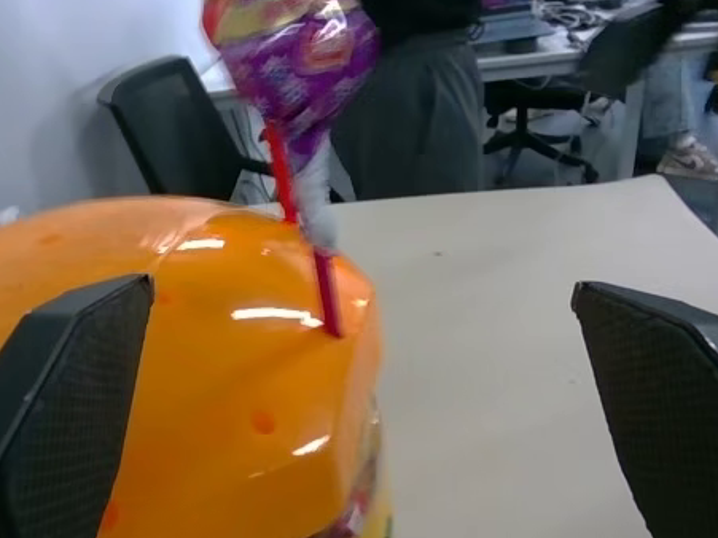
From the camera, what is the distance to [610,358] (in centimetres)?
9.6

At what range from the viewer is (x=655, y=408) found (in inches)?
3.28

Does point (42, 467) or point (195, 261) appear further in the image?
point (195, 261)

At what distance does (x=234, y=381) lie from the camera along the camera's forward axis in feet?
0.38

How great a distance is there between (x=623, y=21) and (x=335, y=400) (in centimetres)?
17.2

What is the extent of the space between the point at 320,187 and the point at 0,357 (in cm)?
6.7

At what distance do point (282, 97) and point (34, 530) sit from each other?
7.7 cm

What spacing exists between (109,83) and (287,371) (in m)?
0.97

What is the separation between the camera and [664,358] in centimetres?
8.1

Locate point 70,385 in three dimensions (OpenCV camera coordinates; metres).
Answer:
(-0.033, 0.013, 0.070)

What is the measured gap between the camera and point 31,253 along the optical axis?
0.14m

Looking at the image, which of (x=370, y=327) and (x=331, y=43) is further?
(x=370, y=327)

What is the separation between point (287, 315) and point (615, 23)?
162mm

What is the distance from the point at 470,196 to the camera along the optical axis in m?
0.80

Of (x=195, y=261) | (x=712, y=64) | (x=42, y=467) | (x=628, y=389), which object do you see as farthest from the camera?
(x=712, y=64)

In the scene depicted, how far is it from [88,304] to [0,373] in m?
0.02

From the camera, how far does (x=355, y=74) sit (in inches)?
4.40

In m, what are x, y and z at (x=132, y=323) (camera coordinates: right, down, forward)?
(-0.034, 0.008, 0.092)

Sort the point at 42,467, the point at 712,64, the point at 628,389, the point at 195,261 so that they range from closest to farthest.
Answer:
1. the point at 42,467
2. the point at 628,389
3. the point at 195,261
4. the point at 712,64

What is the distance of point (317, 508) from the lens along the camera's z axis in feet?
0.37

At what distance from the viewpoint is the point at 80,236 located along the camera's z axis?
0.15 metres

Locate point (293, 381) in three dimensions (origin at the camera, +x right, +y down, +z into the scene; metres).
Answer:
(-0.013, 0.022, 0.121)

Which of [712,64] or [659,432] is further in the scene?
[712,64]
